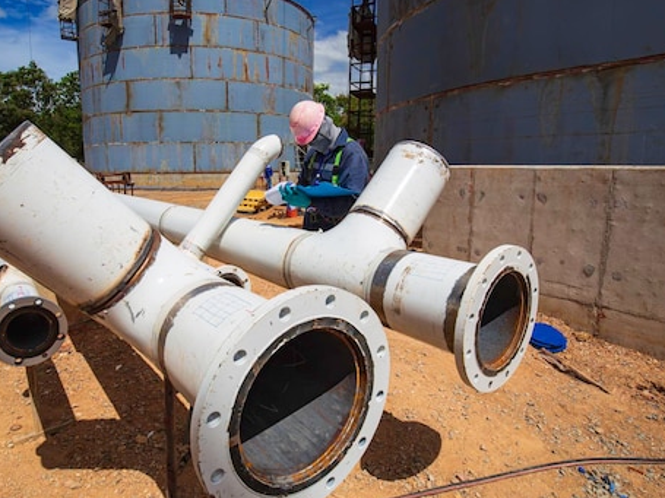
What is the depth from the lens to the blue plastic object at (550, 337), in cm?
379.7
